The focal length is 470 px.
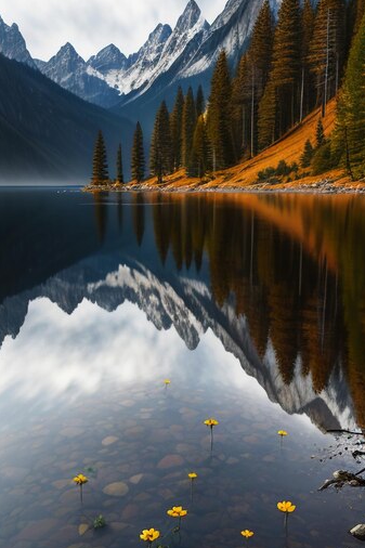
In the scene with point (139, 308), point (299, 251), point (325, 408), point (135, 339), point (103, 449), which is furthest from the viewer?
point (299, 251)

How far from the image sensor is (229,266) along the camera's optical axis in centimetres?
1948

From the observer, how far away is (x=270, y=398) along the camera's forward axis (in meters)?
7.87

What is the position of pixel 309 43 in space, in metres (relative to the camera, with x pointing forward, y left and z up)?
(82.03, -21.61, 39.25)

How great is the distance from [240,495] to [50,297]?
12.2 metres

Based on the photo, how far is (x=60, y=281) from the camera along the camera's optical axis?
1875cm

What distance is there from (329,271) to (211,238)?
1076 cm

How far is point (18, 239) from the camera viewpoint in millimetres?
30783

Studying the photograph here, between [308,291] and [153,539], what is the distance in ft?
37.6

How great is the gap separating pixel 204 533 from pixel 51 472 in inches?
85.4

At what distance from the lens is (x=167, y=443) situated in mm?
6408

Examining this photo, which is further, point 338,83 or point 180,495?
point 338,83

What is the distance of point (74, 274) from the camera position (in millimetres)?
20165

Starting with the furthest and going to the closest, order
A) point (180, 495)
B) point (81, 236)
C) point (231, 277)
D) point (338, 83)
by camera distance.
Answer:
point (338, 83), point (81, 236), point (231, 277), point (180, 495)

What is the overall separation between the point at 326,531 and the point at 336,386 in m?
3.82

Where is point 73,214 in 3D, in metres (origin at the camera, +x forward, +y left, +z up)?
(51.62, 12.13, 6.51)

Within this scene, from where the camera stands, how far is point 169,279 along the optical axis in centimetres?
1822

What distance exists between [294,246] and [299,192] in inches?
1523

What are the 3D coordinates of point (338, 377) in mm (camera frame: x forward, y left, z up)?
(8466, -2839, -1888)

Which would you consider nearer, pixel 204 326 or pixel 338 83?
pixel 204 326

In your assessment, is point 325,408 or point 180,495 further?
point 325,408

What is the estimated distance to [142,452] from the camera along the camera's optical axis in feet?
20.2

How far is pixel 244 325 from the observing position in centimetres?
1183
